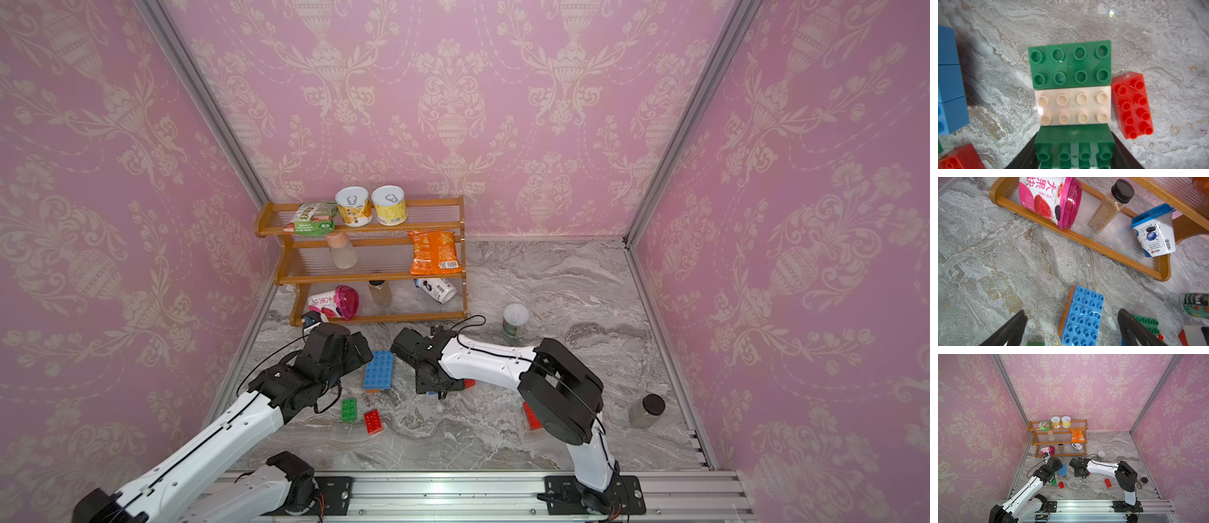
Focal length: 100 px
How far do I shift left or right to line up with the blue slab at (1083, 316)? Measure in centimetres. Round it. Answer: Right by 2 centimetres.
The blue slab at (1083, 316): still ahead of the fingertips after they advance 9 centimetres in the direction they face? Answer yes or no. Answer: No.
For alignment with the blue slab at (1083, 316), how much vertical motion in the tool frame does the gripper need? Measure in centimetres. Round it. Answer: Down by 8 centimetres.
